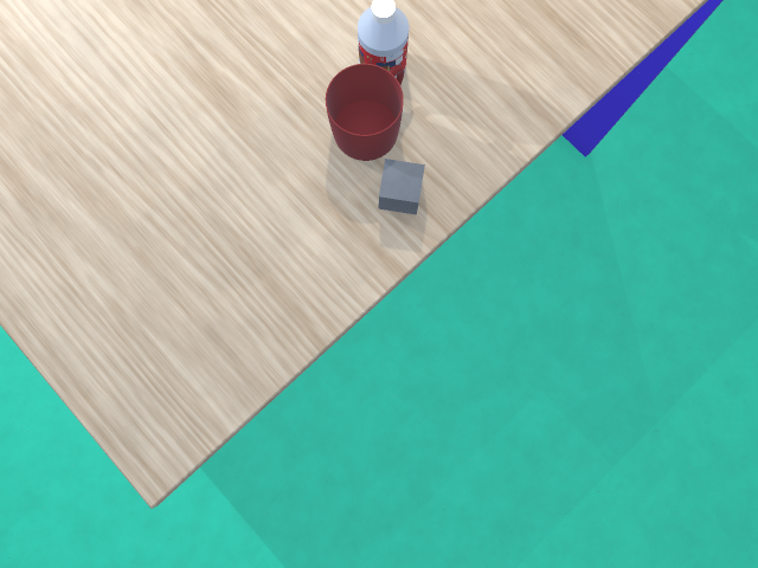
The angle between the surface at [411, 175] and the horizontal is 0 degrees.
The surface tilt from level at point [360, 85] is 88 degrees.
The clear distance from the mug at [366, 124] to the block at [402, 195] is 0.020 m.
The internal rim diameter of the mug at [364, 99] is 0.097 m.
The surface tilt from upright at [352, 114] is 90 degrees.
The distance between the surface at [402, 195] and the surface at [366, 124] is 0.141 m.
